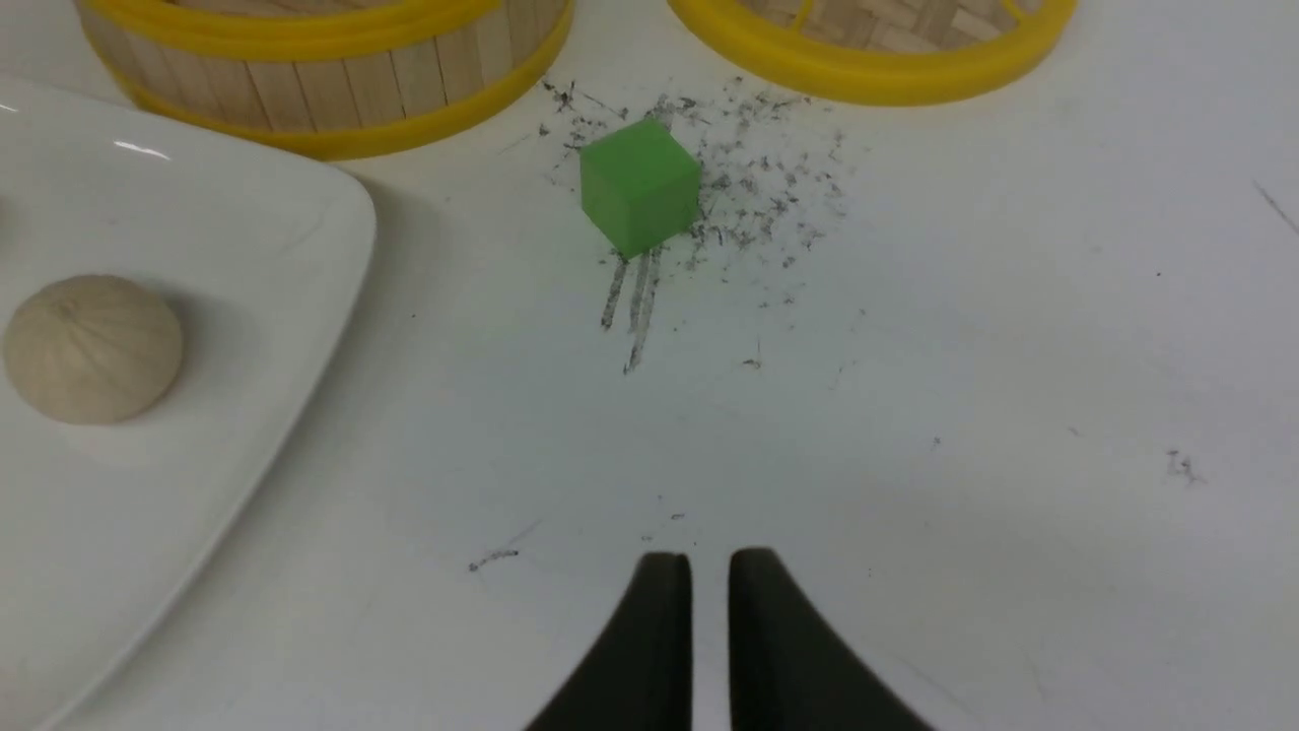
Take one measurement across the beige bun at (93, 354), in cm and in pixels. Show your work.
Physical size ≈ 5.0 cm
Edges: (93, 274), (93, 425)
Apparent size = 425 − 274 = 151 px
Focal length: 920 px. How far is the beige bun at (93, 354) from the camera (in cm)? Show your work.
Distance from the camera = focal length × physical size / apparent size = 920 × 5.0 / 151 = 30.5 cm
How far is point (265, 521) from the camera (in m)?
0.302
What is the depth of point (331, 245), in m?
0.346
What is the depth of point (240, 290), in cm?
34.5
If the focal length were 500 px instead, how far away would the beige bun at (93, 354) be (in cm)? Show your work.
Distance from the camera = focal length × physical size / apparent size = 500 × 5.0 / 151 = 16.6 cm
